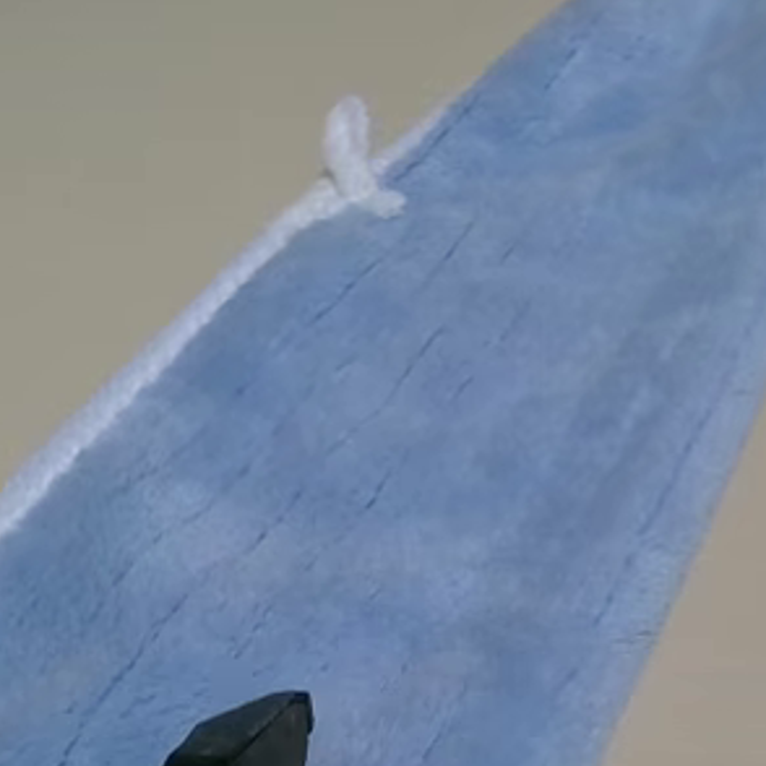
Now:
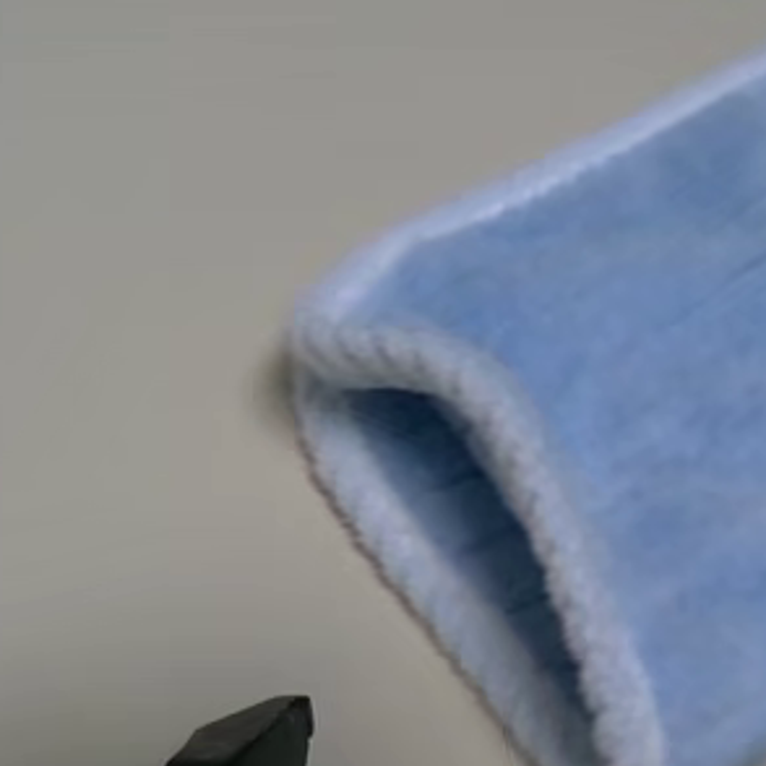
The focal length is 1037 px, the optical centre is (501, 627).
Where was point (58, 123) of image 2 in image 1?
out of view
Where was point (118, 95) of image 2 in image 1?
out of view
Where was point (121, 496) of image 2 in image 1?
out of view
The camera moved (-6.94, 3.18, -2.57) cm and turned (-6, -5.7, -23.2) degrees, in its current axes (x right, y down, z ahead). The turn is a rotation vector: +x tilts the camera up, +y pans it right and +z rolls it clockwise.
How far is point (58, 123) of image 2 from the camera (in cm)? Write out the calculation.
Match in image 1: out of view, so can't triangulate
Depth ~ 18.6 cm
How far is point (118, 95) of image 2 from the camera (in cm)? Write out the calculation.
Match in image 1: out of view, so can't triangulate
Depth ~ 19.2 cm
